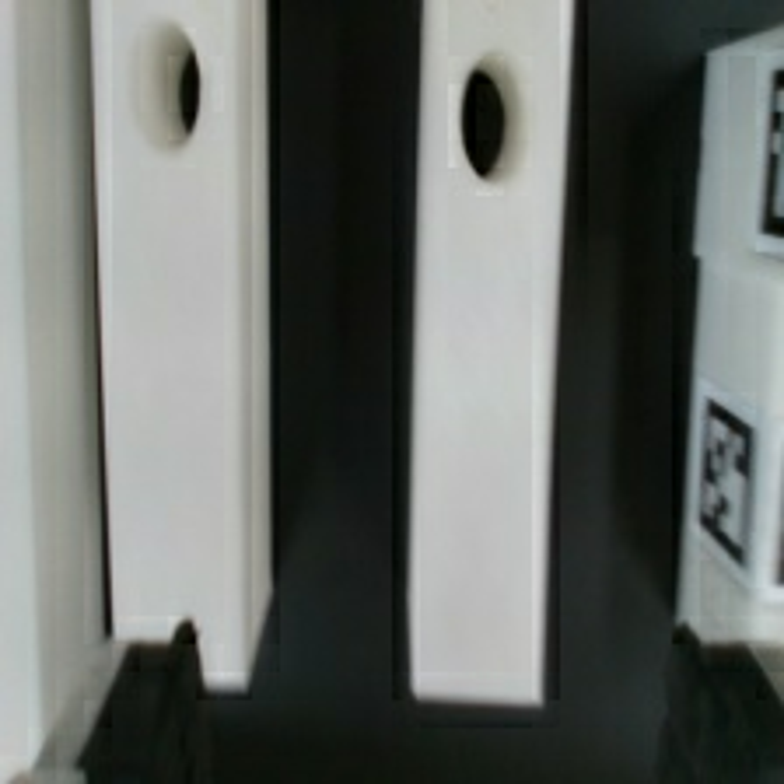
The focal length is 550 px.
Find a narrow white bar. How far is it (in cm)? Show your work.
Position in the image: (488, 250)
Edge pixels: (413, 347), (553, 353)
Size in the image = √((553 − 413)² + (353 − 347)²) = 140 px
True size ≈ 3.1 cm
Depth = focal length × true size / size in the image = 550 × 3.1 / 140 = 12.2 cm
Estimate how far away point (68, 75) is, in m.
0.140
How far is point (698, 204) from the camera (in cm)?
15.0
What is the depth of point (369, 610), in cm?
16.2
